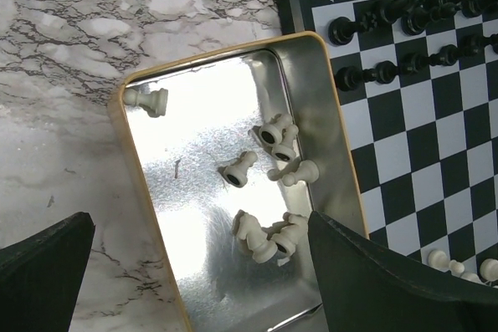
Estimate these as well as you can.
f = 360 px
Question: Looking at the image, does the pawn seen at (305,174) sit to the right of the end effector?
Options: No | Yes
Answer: Yes

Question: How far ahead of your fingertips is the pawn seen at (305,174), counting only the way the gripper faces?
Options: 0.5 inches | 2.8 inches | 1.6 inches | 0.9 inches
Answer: 2.8 inches

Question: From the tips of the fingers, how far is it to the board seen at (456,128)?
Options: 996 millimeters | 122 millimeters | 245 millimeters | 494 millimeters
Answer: 245 millimeters

